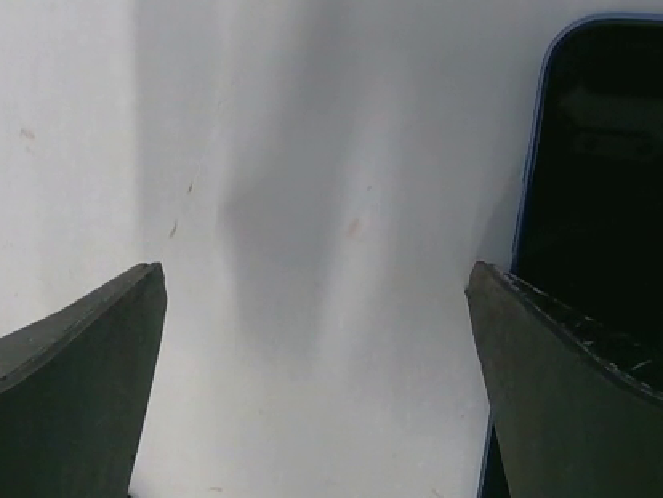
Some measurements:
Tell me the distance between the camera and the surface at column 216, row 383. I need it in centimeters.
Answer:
19.0 cm
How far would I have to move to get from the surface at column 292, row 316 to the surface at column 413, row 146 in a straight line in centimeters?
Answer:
5.8 cm
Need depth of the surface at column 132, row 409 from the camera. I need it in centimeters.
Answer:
12.7 cm
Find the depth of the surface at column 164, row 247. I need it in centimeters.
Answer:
18.2 cm
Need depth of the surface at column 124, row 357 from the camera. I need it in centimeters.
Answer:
12.2 cm
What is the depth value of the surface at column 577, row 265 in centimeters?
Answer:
13.9 cm
